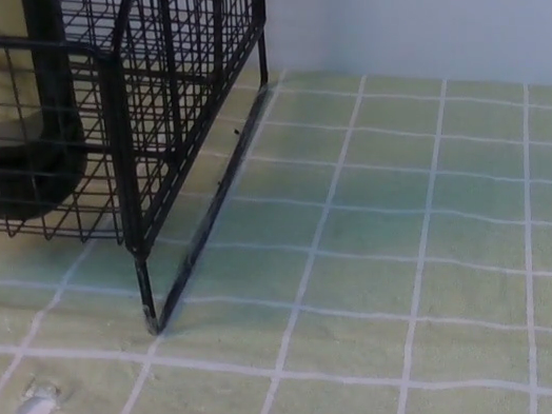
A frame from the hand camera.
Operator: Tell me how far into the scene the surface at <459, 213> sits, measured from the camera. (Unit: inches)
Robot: 18.1 in
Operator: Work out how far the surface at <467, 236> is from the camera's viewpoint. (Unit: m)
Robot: 0.442 m
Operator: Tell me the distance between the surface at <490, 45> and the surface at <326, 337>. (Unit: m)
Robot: 0.268 m
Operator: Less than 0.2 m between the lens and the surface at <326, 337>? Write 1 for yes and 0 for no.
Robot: 0
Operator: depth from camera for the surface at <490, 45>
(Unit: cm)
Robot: 57.5 cm
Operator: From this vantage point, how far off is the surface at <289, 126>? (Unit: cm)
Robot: 53.8 cm
